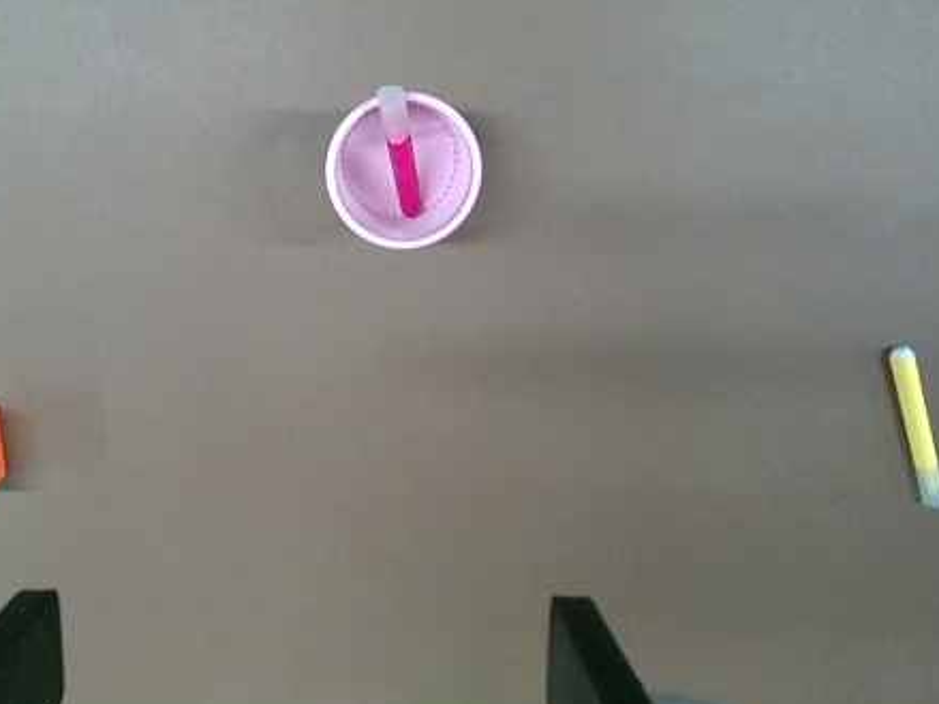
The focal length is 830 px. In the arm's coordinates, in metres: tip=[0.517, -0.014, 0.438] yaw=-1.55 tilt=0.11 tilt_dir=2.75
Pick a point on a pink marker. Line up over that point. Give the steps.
Pink marker: pixel (409, 178)
Spot straight below the gripper: (370, 302)
Error right in the picture ≈ 0.028 m
Error up in the picture ≈ 0.087 m
Picture right, in the arm's axes = (cos(yaw), sin(yaw)) = (cos(-1.55), sin(-1.55)) = (0.021, -1.000)
Picture up, in the arm's axes = (-sin(yaw), cos(yaw)) = (1.000, 0.021)
Move = error right · picture right + error up · picture up = 0.028 · (0.021, -1.000) + 0.087 · (1.000, 0.021) = (0.088, -0.026) m
Target = tip + move = (0.517, -0.014) + (0.088, -0.026) = (0.605, -0.040) m
Distance to move = √(0.088² + (-0.026)²) = 0.092 m
Lined up before the move (within 0.02 m)? 0.092 ≥ 0.02, so no
